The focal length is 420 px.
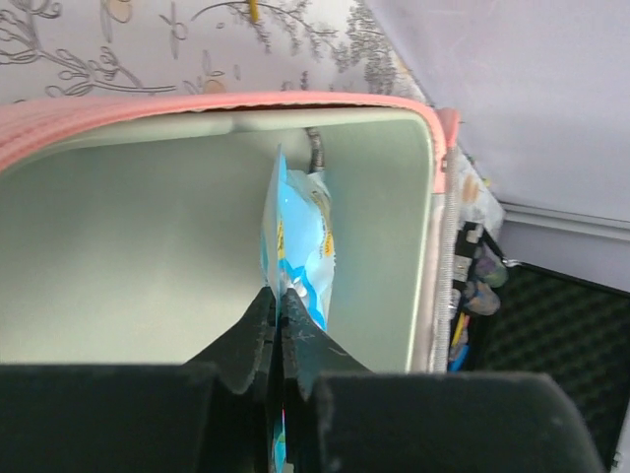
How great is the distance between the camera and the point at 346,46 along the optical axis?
275 mm

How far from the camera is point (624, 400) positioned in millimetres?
632

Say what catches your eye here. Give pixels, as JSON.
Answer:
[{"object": "blue packet", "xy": [297, 232]}]

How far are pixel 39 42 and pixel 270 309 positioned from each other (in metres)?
0.12

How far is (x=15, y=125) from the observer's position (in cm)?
6.6

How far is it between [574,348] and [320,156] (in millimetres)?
598

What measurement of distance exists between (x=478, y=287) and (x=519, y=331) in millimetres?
188

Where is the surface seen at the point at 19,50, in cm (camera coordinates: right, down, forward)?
(-9.5, -5.9, 12.8)

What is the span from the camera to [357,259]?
255 mm

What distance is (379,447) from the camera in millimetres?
30

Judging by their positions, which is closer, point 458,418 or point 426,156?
point 458,418

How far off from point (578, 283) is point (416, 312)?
0.54 metres

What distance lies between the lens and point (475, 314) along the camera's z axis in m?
0.61

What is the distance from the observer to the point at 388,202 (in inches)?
9.18

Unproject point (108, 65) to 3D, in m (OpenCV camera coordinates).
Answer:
(-0.077, -0.064, 0.152)

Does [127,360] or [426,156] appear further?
[426,156]

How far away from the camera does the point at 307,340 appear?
9.3cm

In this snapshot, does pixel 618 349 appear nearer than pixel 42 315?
No
